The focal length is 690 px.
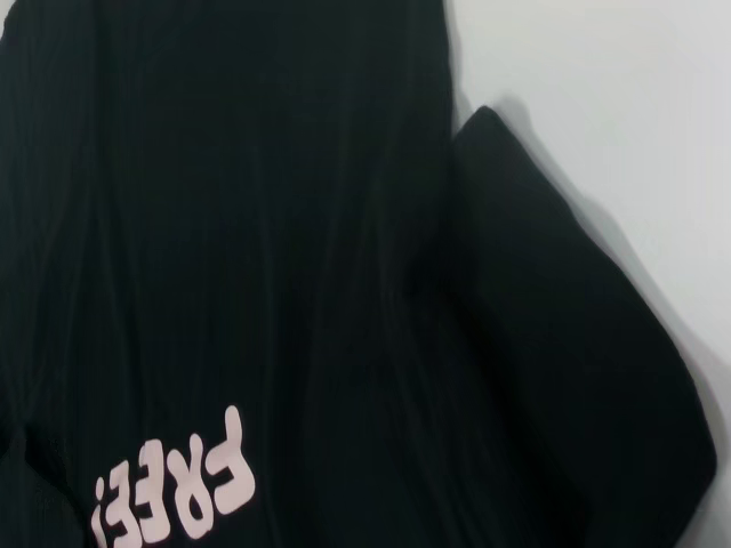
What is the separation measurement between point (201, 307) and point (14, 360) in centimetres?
28.7

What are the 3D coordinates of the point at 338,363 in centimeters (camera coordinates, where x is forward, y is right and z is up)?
(28.5, -1.4, -3.6)

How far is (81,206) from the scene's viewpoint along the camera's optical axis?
49.5 centimetres

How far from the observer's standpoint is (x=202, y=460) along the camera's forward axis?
0.354m

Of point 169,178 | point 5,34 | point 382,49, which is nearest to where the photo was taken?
point 382,49

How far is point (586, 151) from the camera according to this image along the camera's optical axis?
220 millimetres

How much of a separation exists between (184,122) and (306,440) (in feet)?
0.678

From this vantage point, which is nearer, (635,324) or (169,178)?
(635,324)

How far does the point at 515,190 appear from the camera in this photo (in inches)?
9.12

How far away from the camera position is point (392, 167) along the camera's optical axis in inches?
10.54

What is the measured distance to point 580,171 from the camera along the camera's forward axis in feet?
0.724

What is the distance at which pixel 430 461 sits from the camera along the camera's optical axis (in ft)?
0.787

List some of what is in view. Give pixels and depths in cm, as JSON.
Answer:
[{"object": "sleeve", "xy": [571, 343], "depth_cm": 21.2}]

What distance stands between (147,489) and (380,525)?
0.185 meters

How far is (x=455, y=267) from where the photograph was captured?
0.243 meters

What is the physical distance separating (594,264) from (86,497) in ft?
1.234

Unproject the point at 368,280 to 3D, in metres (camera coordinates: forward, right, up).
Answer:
(0.276, -0.002, -0.002)

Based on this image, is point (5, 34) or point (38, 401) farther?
point (5, 34)
